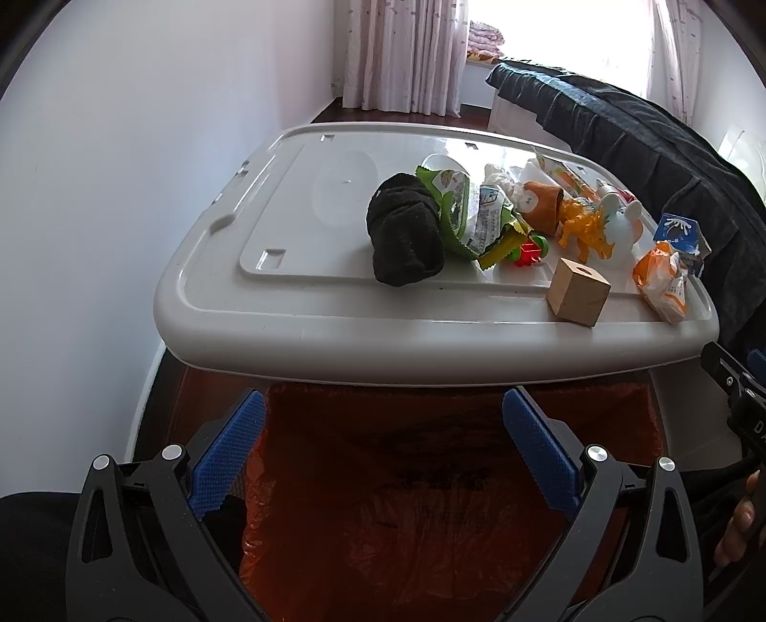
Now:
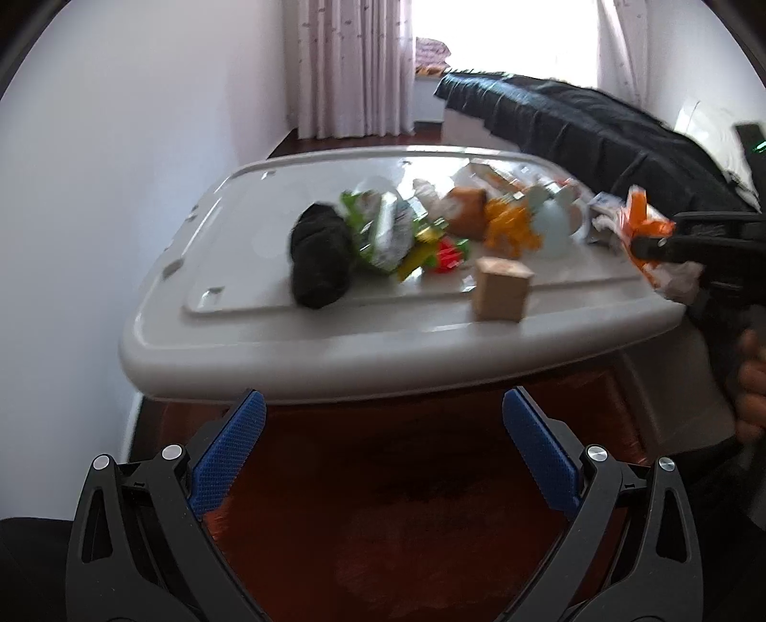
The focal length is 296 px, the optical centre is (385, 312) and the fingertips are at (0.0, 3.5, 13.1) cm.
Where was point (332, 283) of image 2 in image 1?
[425, 263]
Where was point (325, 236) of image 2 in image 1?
[418, 211]
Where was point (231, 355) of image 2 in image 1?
[294, 328]
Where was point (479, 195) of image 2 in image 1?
[556, 193]
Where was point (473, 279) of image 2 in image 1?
[547, 277]
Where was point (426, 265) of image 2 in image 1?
[508, 257]
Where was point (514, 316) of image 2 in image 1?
[589, 321]
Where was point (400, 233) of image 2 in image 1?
[485, 219]
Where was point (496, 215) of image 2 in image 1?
[571, 216]
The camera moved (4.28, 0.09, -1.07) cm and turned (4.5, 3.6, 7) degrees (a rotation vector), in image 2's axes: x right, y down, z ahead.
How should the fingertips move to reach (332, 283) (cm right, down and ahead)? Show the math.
In image 1: (425, 263)
Lens distortion: small
Corrected for the turn = (425, 263) rotated by (-4.5, -3.6, -7) degrees = (401, 283)
Parallax in x = 401 - 332 = 69 px
Pixels from centre = 401 - 385 = 16 px
Depth = (focal length · move right - pixels from centre · move ahead) / parallax = (296 · 4.28 - 16 · (-1.07)) / 69 = (1266.88 - (-17.12)) / 69 = 1284 / 69 = 18.6 cm
Right of the camera = (x - centre x) · depth / focal length = (332 - 385) · 18.6 / 296 = -3.3 cm
Down from the camera = (y - centre y) · depth / focal length = (283 - 312) · 18.6 / 296 = -1.8 cm
Offset = (right, down, depth) - fingertips = (-3.3, -1.8, 18.6) - (0.0, 3.5, 13.1) = (-3.3, -5.3, 5.5) cm
Between the fingers? no
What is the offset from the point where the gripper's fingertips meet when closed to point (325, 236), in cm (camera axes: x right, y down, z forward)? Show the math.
In image 1: (418, 211)
Lens distortion: small
Corrected for the turn = (418, 211) rotated by (-4.5, -3.6, -7) degrees = (388, 235)
Parallax in x = 388 - 325 = 63 px
Pixels from centre = 388 - 385 = 3 px
Depth = (focal length · move right - pixels from centre · move ahead) / parallax = (296 · 4.28 - 3 · (-1.07)) / 63 = (1266.88 - (-3.21)) / 63 = 1270.09 / 63 = 20.2 cm
Right of the camera ≈ -4.2 cm
Down from the camera ≈ -5.4 cm
Offset = (right, down, depth) - fingertips = (-4.2, -5.4, 20.2) - (0.0, 3.5, 13.1) = (-4.2, -8.9, 7.1) cm
Between the fingers? no
